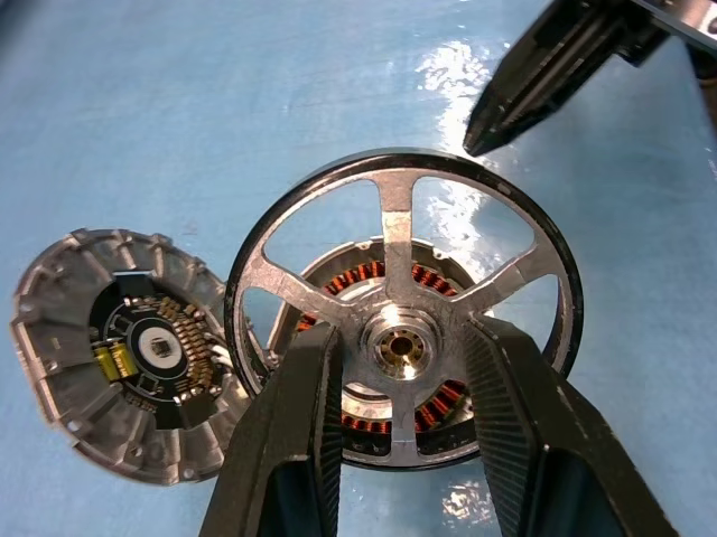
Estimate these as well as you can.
- the rotor at (402, 324) distance from viewpoint: 3.8 inches
- distance between the lid at (118, 352) and the rotor at (402, 324): 3.7 inches
- z offset pixel (525, 160) from pixel (49, 289): 4.5 inches
- pixel (294, 77) to the lid at (118, 352) depth separation: 6.7 inches
